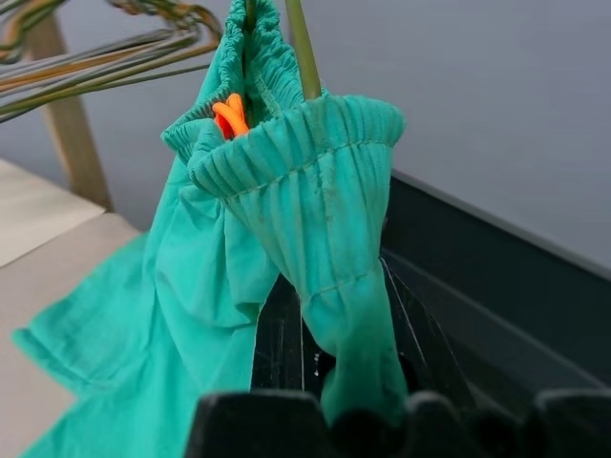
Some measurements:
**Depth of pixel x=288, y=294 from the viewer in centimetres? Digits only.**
6.8

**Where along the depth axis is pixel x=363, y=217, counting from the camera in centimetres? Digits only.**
6.2

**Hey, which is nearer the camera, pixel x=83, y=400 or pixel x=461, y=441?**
pixel x=461, y=441

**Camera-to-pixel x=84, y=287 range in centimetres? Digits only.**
30.9

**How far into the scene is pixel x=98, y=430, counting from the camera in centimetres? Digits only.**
22.1

